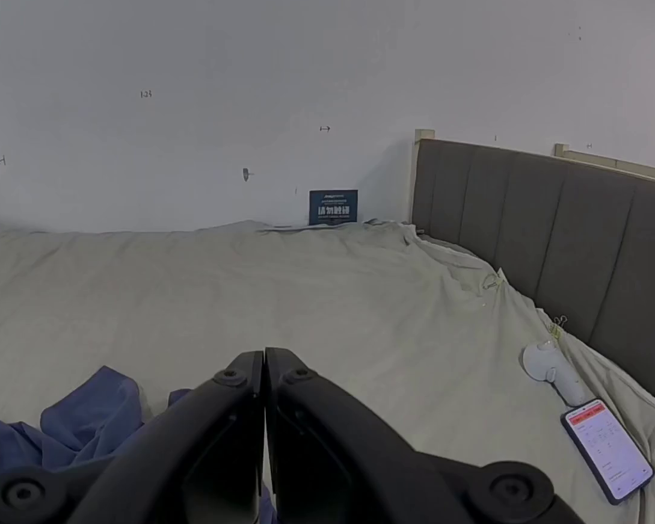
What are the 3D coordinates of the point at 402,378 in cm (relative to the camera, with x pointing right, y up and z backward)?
(11.1, -16.9, -47.9)

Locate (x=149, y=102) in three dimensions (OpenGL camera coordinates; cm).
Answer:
(-58.3, 51.8, -93.4)

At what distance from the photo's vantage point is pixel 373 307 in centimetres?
65.5

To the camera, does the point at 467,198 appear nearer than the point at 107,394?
No

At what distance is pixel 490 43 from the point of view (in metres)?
1.117

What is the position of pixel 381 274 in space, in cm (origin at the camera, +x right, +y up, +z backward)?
(12.3, -3.0, -78.2)

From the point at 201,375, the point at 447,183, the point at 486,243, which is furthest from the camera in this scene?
the point at 447,183

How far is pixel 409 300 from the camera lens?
2.208 feet

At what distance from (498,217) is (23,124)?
1.547m

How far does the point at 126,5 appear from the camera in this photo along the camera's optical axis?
0.774 metres

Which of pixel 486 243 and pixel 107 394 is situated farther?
pixel 486 243

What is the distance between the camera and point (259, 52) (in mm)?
958

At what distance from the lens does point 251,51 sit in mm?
950

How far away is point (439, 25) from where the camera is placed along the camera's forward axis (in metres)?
1.050

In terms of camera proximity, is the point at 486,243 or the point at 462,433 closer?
the point at 462,433

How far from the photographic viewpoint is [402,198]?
4.182 feet

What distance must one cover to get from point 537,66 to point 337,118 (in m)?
1.011

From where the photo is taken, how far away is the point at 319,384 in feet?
0.290

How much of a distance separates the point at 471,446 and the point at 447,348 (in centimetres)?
19.0

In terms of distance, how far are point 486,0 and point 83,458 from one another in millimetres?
1764

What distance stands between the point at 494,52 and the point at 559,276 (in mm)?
1077

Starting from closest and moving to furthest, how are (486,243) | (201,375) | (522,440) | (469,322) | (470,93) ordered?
1. (522,440)
2. (201,375)
3. (469,322)
4. (486,243)
5. (470,93)

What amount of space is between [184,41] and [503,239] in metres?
1.099
